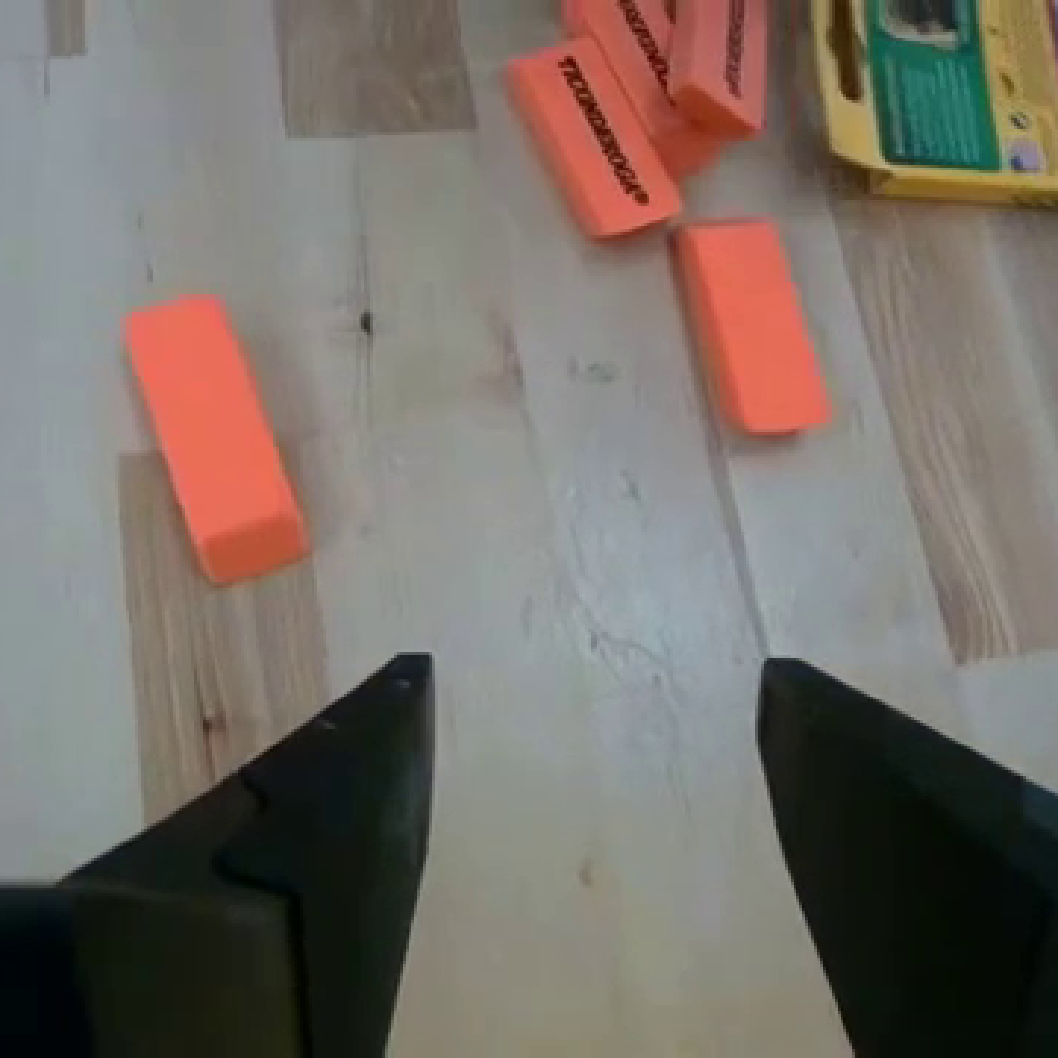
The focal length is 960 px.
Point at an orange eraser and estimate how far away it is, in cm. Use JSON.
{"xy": [230, 483], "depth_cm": 19.0}
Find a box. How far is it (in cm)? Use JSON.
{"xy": [1000, 101], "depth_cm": 24.7}
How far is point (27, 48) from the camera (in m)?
0.221
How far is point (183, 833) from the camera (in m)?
0.067
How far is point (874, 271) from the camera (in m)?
0.240
